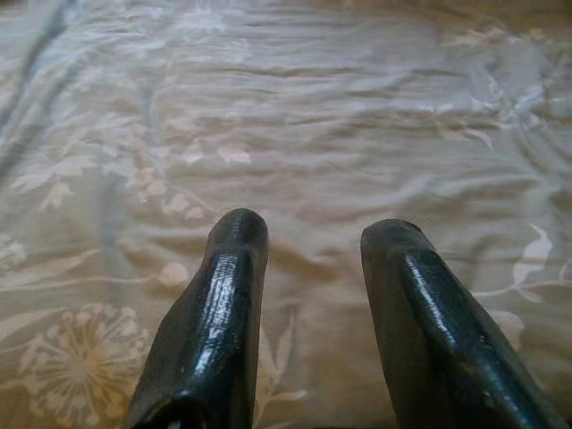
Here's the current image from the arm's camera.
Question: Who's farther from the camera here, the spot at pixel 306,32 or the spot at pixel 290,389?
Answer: The spot at pixel 306,32.

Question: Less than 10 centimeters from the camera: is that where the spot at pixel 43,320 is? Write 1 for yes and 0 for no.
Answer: 0

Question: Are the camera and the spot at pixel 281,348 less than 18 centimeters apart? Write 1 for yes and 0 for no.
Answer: 0

